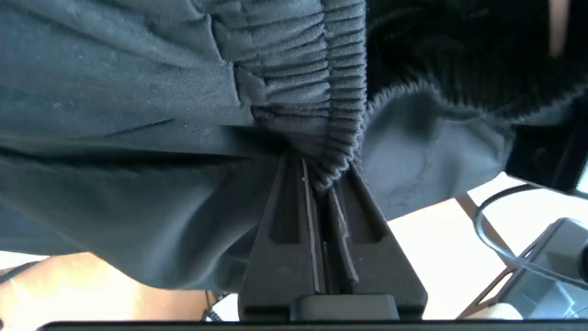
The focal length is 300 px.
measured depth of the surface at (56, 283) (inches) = 35.8
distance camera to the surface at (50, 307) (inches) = 34.9
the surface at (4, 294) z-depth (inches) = 33.9
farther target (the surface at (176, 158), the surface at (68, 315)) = surface at (68, 315)
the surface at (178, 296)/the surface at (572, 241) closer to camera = surface at (572, 241)
